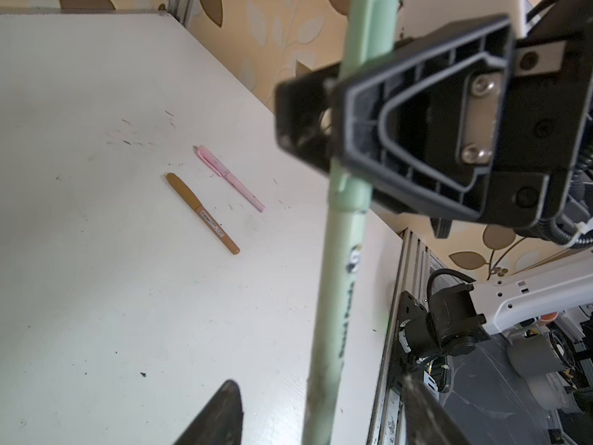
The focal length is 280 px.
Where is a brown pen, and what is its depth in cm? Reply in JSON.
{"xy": [176, 183], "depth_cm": 38.0}
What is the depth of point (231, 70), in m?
0.675
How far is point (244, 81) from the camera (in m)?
0.680
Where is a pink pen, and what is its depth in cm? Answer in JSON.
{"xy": [203, 152], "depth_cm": 43.9}
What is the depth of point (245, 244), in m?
0.407
